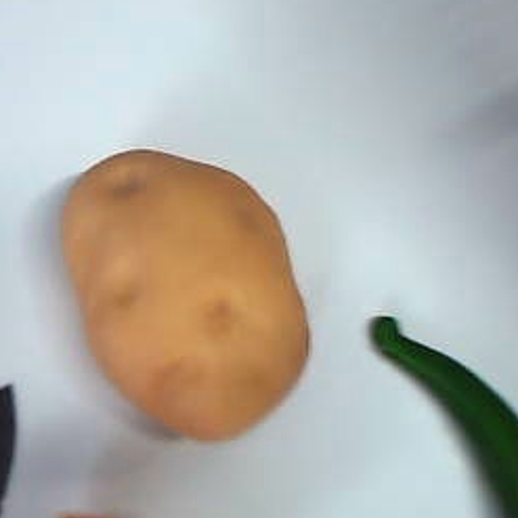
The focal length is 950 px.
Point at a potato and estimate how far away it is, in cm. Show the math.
Location: (187, 294)
Edge pixels: (146, 152), (228, 436)
Size in the image = sqrt((228 - 146)^2 + (436 - 152)^2) = 296 px
Actual size: about 8.7 cm
Distance = focal length * actual size / size in the image = 950 * 8.7 / 296 = 27.9 cm
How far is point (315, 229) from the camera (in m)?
0.35
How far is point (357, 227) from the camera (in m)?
0.35
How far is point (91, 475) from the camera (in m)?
0.29
